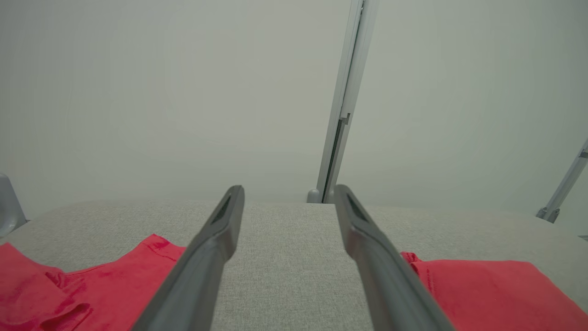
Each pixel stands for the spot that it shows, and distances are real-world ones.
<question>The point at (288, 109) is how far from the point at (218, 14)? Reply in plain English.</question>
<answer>Straight-line distance, the point at (218, 14) to the point at (288, 109): 28.9 cm.</answer>
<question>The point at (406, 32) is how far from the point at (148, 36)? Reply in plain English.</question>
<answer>Straight-line distance, the point at (148, 36) to the point at (406, 32): 67.0 cm.</answer>
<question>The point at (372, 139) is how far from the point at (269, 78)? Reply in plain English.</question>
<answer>Straight-line distance, the point at (269, 78) to the point at (372, 139): 37.0 cm.</answer>
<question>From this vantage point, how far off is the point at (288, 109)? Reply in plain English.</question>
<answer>The photo places the point at (288, 109) at a depth of 65.4 cm.</answer>
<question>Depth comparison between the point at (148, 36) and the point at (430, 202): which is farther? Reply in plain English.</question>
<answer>Looking at the point at (148, 36) and the point at (430, 202), the one further back is the point at (430, 202).</answer>
